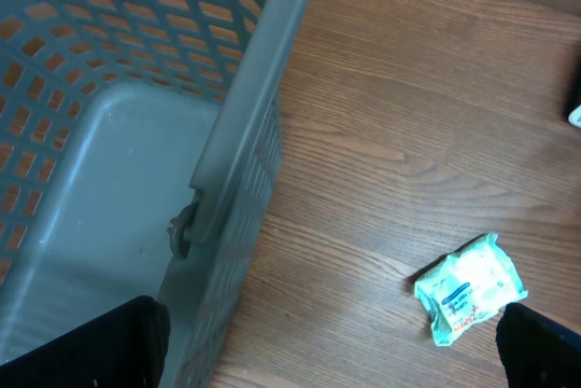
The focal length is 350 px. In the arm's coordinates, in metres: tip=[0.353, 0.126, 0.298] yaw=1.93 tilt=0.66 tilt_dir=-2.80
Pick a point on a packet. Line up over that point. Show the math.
Packet: at (470, 285)
Where the gripper would land: (325, 279)
Gap right in the image ≈ 0.152 m
Gap up in the image ≈ -0.004 m
Image right, in the arm's axes = (cos(yaw), sin(yaw)) = (cos(1.93), sin(1.93)) = (-0.352, 0.936)
Image up, in the arm's axes = (-sin(yaw), cos(yaw)) = (-0.936, -0.352)
Move = gap right × image right + gap up × image up = 0.152 × (-0.352, 0.936) + (-0.004) × (-0.936, -0.352) = (-0.050, 0.144) m
Target = tip + move = (0.353, 0.126) + (-0.050, 0.144) = (0.303, 0.270) m
Length of the move = √((-0.050)² + 0.144²) = 0.152 m
Lined up before moving (within 0.02 m)? 0.152 ≥ 0.02, so no
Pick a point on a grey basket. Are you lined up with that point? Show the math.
Grey basket: at (118, 74)
Where the gripper would land: (325, 279)
Gap right in the image ≈ -0.232 m
Gap up in the image ≈ 0.221 m
Image right, in the arm's axes = (cos(yaw), sin(yaw)) = (cos(1.93), sin(1.93)) = (-0.352, 0.936)
Image up, in the arm's axes = (-sin(yaw), cos(yaw)) = (-0.936, -0.352)
Move = gap right × image right + gap up × image up = -0.232 × (-0.352, 0.936) + 0.221 × (-0.936, -0.352) = (-0.125, -0.295) m
Target = tip + move = (0.353, 0.126) + (-0.125, -0.295) = (0.228, -0.169) m
Length of the move = √((-0.125)² + (-0.295)²) = 0.320 m
Lined up (within 0.02 m)? 0.320 ≥ 0.02, so no
